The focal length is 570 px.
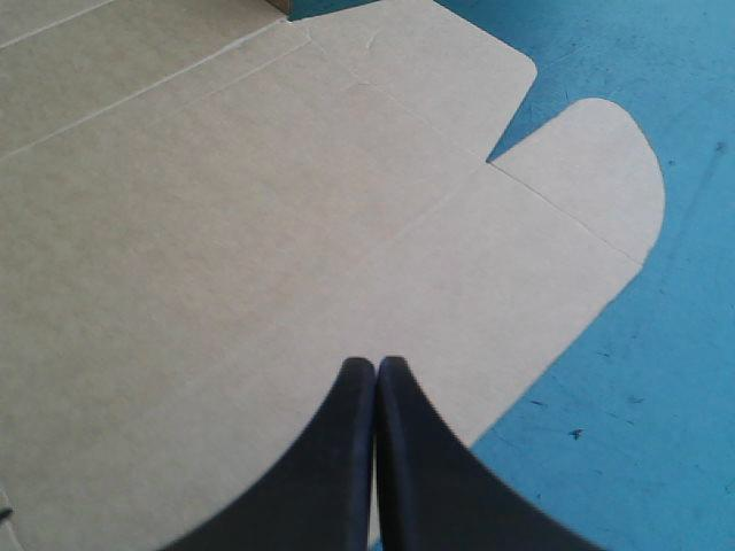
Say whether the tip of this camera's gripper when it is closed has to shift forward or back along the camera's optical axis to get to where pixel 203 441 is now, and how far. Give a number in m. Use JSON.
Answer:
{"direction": "forward", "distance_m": 0.112}

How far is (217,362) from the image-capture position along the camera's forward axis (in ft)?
0.833

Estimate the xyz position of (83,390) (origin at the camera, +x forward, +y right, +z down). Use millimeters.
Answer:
(243, -120, 60)

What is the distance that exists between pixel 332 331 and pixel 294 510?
0.199 meters

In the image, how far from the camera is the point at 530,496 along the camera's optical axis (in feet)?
0.756

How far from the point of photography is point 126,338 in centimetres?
25.7

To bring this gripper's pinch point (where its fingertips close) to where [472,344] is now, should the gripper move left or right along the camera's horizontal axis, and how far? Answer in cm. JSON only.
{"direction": "right", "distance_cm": 4.9}

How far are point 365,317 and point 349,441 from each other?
0.186 metres

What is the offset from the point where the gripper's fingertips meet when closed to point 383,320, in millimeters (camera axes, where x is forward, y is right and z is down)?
(148, 7, 2)

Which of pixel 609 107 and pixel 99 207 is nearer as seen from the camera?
pixel 99 207

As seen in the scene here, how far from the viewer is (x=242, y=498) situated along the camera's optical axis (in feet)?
0.231

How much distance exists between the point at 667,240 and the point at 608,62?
0.149 m

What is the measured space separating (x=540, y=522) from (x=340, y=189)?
0.260m

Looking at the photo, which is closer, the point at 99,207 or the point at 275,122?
the point at 99,207

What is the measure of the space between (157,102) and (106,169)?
5.8cm

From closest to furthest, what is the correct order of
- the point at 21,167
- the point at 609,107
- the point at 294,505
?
the point at 294,505, the point at 21,167, the point at 609,107

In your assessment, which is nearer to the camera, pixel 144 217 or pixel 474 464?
pixel 474 464

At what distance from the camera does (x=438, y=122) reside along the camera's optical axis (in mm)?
350

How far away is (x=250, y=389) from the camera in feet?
0.813

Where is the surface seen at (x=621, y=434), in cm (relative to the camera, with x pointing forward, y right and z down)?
(24.7, 11.0, 8.0)

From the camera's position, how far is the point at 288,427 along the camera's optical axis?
240 millimetres

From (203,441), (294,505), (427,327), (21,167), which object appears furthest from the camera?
(21,167)

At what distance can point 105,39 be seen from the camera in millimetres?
375

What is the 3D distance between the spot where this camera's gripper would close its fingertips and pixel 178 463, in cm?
14.2

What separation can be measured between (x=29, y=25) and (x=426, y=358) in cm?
34.0

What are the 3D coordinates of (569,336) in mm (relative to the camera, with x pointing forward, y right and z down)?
(271, 97, 42)

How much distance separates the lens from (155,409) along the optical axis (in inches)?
9.46
